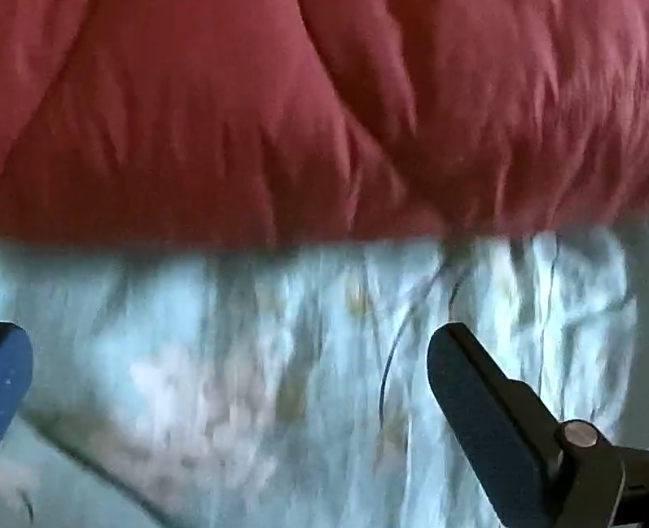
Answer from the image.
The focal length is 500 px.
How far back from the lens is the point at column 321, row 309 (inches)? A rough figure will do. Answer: 7
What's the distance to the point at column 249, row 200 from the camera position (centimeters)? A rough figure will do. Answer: 14
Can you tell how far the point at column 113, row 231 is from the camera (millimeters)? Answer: 140
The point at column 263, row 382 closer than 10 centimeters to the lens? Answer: no
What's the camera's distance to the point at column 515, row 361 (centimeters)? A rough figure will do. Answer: 19
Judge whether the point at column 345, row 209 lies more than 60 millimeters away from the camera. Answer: yes
